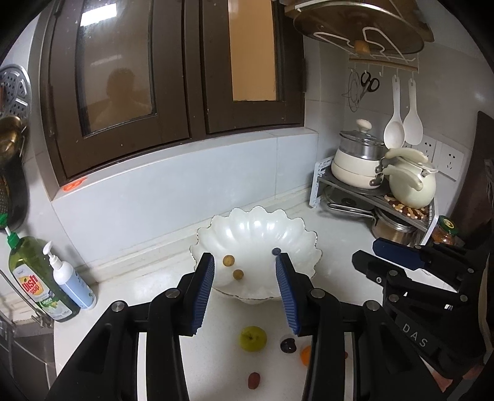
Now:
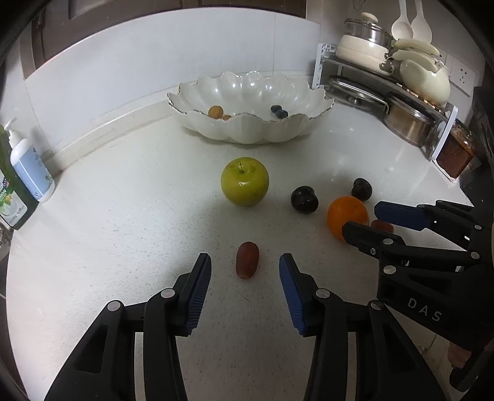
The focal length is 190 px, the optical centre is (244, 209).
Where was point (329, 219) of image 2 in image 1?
[301, 358]
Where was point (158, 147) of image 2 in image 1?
hidden
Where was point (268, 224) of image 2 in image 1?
[266, 360]
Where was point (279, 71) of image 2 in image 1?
[280, 194]
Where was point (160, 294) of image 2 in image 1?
on the gripper
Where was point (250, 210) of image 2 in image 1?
[256, 351]
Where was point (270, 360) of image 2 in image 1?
out of view
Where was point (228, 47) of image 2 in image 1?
[235, 185]
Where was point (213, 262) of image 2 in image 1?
[235, 381]
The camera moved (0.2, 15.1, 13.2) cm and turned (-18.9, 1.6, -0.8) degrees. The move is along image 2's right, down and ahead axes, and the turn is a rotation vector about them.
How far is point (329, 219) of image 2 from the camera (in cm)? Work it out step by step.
Match in image 1: (301, 358)
Lens distortion: too large to triangulate
Estimated depth: about 17.0 cm
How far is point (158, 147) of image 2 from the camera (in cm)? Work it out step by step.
Match in image 1: hidden, so can't triangulate
Estimated depth: about 28.2 cm
